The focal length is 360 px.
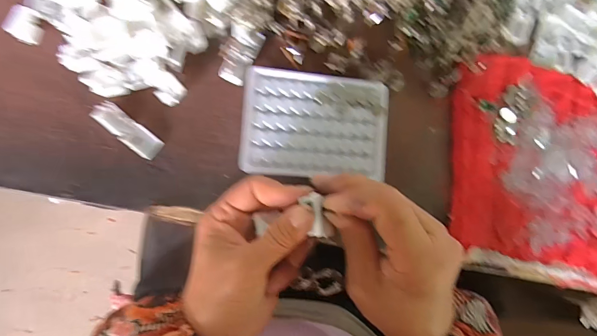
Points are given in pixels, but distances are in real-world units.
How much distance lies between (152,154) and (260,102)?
0.11m

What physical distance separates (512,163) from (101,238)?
971 mm

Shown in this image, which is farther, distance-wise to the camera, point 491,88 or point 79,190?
point 491,88

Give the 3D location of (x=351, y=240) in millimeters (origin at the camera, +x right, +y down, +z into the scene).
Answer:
(34, 47, 230)

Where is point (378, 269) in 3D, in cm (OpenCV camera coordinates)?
(4.9, 6.3, 22.1)

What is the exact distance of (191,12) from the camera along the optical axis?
0.31 meters

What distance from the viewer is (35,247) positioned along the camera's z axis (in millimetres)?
904

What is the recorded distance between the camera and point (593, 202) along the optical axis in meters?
0.38

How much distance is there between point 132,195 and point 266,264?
0.16 metres

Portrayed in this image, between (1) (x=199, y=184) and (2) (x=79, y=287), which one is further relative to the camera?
(2) (x=79, y=287)

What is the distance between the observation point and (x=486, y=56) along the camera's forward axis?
0.38 m

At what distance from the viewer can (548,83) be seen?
15.17 inches

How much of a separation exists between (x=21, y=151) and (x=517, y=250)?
18.54 inches

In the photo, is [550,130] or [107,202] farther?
[550,130]

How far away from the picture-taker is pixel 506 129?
1.219ft

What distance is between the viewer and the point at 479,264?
14.10 inches

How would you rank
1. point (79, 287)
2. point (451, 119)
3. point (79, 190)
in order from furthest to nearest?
point (79, 287) > point (451, 119) > point (79, 190)

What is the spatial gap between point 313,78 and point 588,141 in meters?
0.30

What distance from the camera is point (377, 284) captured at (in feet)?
0.73

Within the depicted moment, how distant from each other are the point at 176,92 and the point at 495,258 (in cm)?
34.7

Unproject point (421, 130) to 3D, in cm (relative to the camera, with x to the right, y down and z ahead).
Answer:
(12.4, -3.8, 36.2)

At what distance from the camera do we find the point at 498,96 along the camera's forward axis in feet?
1.22

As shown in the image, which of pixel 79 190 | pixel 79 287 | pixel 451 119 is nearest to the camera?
pixel 79 190
